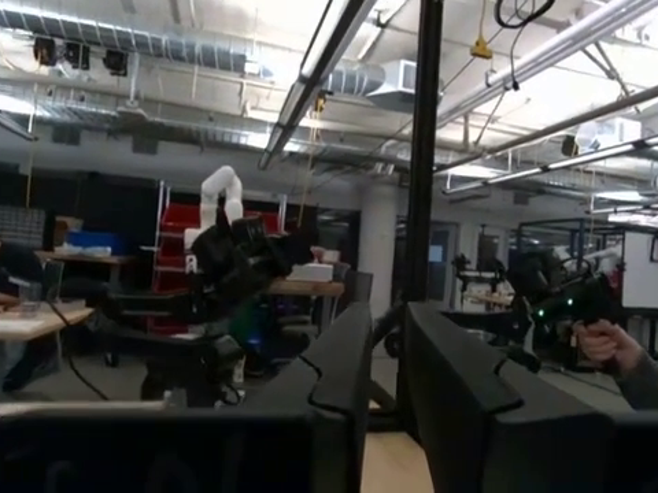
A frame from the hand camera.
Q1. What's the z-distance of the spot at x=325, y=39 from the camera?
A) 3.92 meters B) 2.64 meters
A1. B

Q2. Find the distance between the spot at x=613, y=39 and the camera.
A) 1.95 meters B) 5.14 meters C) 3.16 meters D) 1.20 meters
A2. C

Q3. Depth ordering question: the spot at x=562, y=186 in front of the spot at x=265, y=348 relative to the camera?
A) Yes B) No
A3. B

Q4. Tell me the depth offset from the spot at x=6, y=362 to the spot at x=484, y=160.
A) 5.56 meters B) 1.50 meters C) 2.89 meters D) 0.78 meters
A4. C

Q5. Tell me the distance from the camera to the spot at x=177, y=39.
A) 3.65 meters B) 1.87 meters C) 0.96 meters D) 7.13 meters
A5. A

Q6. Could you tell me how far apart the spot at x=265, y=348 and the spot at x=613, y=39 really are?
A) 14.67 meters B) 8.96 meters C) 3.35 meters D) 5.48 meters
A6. C

